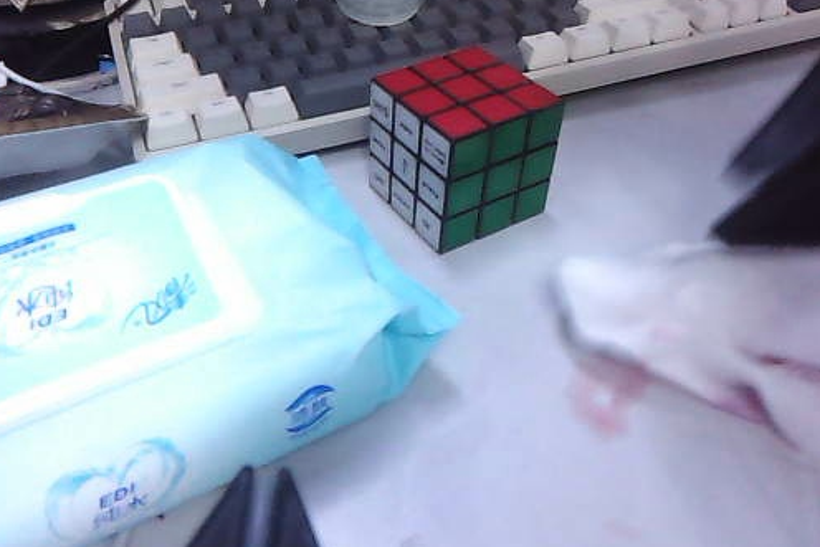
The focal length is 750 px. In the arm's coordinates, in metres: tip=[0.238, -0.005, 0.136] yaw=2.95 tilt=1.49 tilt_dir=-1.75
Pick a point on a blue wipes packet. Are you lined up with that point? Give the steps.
Blue wipes packet: pixel (93, 357)
Spot straight below the gripper: below the image
Offset right in the image: about -0.062 m
Offset up in the image: about 0.082 m
Image right, in the arm's axes = (cos(yaw), sin(yaw)) = (cos(2.95), sin(2.95)) = (-0.982, 0.190)
Image up, in the arm's axes = (-sin(yaw), cos(yaw)) = (-0.190, -0.982)
Move = offset right * image right + offset up * image up = -0.062 * (-0.982, 0.190) + 0.082 * (-0.190, -0.982) = (0.045, -0.092) m
Goal = tip + move = (0.238, -0.005) + (0.045, -0.092) = (0.283, -0.097) m
Distance to move = sqrt(0.045^2 + (-0.092)^2) = 0.102 m
Lined up (within 0.02 m)? 0.102 >= 0.02, so no
